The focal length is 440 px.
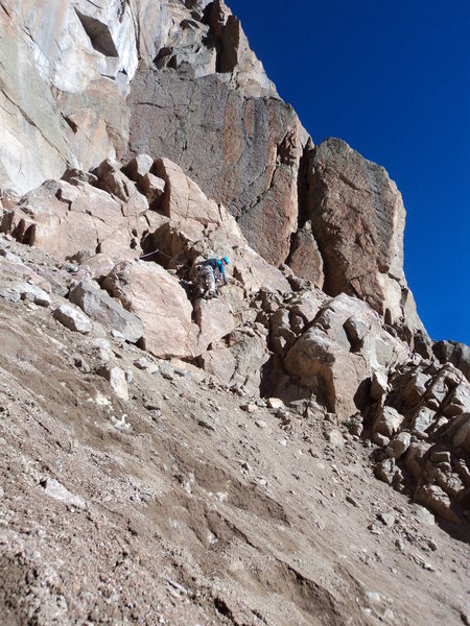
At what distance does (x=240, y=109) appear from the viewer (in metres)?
23.4

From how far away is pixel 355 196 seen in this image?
71.4 feet

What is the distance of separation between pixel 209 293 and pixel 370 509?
21.5 ft

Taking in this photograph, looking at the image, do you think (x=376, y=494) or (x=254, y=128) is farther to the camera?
(x=254, y=128)

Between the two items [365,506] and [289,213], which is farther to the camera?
[289,213]

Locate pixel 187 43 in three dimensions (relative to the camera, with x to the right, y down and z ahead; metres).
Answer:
(-3.27, -18.57, 30.11)

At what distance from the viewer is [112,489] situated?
408 centimetres

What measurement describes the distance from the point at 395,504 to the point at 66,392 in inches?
261

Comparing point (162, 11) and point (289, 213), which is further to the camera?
point (162, 11)

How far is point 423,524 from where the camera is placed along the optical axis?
26.4 ft

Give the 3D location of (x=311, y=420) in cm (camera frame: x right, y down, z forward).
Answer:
(180, 254, 1027)

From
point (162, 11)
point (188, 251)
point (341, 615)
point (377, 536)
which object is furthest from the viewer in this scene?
point (162, 11)

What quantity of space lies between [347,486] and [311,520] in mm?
2179

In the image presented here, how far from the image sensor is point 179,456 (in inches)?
217

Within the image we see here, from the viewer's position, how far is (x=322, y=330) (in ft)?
40.0

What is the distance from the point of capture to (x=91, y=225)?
43.2ft

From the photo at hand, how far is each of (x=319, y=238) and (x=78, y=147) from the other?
38.1 feet

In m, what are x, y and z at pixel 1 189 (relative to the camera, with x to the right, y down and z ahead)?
(-7.05, -3.74, 13.23)

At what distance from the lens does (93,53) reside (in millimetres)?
21062

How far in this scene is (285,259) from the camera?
2075 centimetres

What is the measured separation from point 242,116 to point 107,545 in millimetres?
23358

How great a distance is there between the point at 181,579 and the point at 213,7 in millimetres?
39374

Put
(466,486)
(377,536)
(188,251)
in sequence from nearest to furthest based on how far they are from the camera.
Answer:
1. (377,536)
2. (466,486)
3. (188,251)
